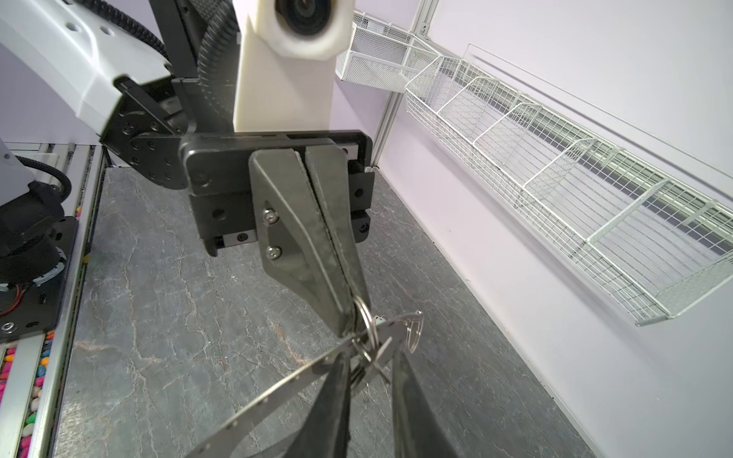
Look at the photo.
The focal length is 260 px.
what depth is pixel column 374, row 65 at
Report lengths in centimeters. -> 57.8 centimeters.
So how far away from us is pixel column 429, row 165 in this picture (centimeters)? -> 76.6 centimeters.
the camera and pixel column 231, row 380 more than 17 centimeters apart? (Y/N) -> Y.
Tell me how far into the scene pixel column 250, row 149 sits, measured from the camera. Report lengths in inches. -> 4.5 inches.
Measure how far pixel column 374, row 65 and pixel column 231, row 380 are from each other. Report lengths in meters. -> 0.616 meters.
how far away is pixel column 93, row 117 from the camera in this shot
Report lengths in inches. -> 6.1 inches.
